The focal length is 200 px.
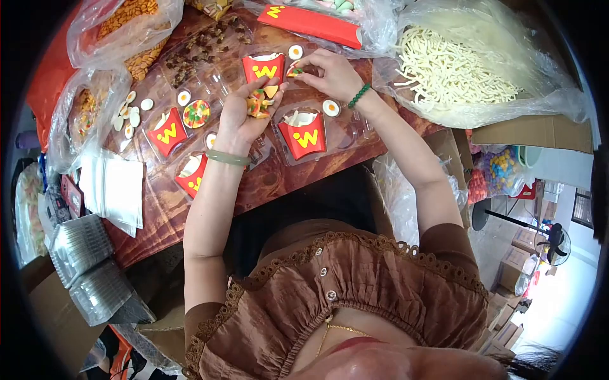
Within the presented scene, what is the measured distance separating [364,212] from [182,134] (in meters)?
0.514

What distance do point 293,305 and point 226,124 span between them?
25.1 centimetres

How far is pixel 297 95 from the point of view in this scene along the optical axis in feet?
1.134

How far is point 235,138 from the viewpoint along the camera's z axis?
244 mm

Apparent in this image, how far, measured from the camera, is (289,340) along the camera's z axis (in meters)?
0.159

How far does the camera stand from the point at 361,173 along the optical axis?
0.585m

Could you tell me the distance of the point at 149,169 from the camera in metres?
0.309

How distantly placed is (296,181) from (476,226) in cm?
224.1

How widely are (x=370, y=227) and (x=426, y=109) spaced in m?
0.369

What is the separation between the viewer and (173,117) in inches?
11.16

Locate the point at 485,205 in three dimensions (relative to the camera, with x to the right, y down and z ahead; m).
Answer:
(2.011, 0.130, 1.532)

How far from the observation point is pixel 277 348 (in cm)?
14.9

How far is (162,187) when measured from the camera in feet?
1.041

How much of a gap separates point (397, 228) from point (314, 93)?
511mm

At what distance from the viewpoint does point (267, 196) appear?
37.5 cm

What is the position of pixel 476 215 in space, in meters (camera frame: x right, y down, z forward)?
(1.815, 0.237, 1.517)

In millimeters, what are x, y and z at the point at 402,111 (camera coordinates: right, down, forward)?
(220, -195, 392)

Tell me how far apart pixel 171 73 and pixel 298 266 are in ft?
1.499
